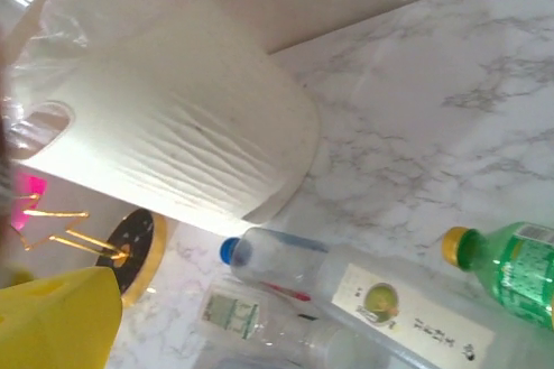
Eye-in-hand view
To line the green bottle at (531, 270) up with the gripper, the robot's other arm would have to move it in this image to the left.
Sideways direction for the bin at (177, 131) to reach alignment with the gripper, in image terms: right.
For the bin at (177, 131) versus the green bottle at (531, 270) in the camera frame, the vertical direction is up.
